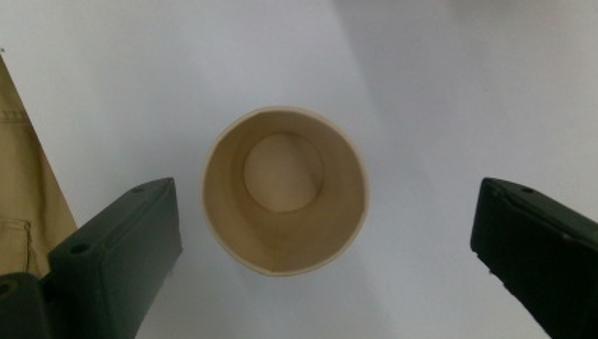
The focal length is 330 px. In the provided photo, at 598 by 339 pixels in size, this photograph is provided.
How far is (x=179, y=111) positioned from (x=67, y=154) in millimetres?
79

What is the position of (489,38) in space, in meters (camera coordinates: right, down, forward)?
(0.128, -0.087, 0.221)

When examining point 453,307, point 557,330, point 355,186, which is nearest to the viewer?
point 557,330

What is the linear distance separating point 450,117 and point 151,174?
0.670 feet

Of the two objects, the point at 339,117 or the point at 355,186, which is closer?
the point at 355,186

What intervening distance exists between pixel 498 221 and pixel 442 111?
15.6cm

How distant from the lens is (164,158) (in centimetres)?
21.7

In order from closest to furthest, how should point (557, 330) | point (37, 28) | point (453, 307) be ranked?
point (557, 330) < point (37, 28) < point (453, 307)

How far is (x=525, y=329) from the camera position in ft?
0.793

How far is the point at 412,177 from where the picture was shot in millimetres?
227

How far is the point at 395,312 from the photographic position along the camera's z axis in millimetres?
235

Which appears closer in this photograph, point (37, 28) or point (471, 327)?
point (37, 28)

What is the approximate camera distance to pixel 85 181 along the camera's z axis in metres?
0.216

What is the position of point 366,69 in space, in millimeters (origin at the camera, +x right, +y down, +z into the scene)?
(45, -66, 218)

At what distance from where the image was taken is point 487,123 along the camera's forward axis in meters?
0.226

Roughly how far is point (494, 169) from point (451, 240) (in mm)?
58

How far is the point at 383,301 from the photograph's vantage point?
234 millimetres

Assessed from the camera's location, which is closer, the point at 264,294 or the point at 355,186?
the point at 355,186

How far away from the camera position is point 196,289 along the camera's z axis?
0.227 meters

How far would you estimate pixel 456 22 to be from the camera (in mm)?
218

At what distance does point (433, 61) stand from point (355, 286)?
0.162 m

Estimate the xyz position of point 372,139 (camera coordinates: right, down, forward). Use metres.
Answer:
(0.050, -0.020, 0.223)

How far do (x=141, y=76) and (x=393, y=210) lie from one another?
189 mm
